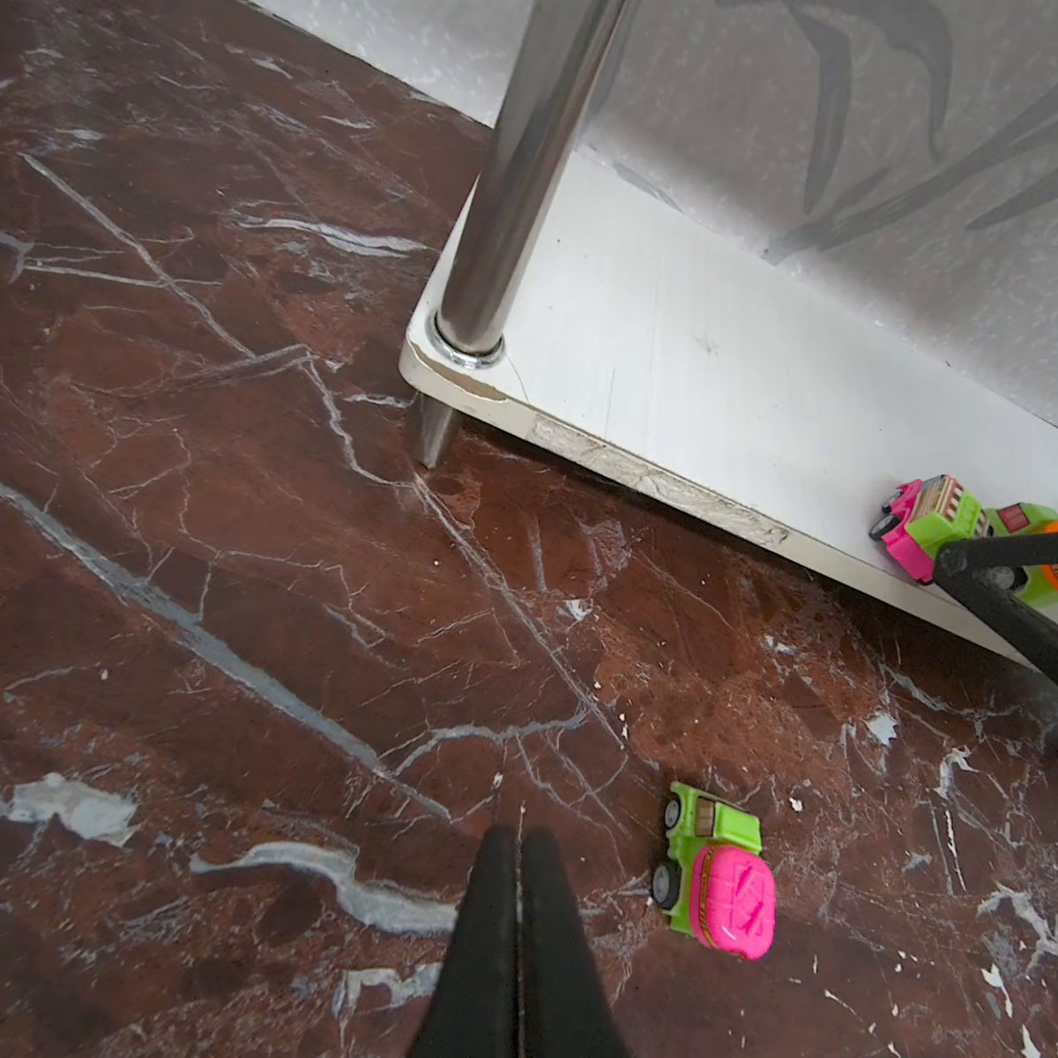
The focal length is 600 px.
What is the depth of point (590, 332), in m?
0.26
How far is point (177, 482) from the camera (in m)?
0.23
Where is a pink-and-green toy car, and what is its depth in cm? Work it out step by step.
Pixel: (715, 887)
Edge pixels: (665, 861), (773, 881)
Apparent size = √((773 - 665)² + (881 - 861)²) = 110 px
Real size ≈ 3.7 cm
Distance = focal length × real size / apparent size = 600 × 3.7 / 110 = 20.2 cm
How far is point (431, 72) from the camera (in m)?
0.46
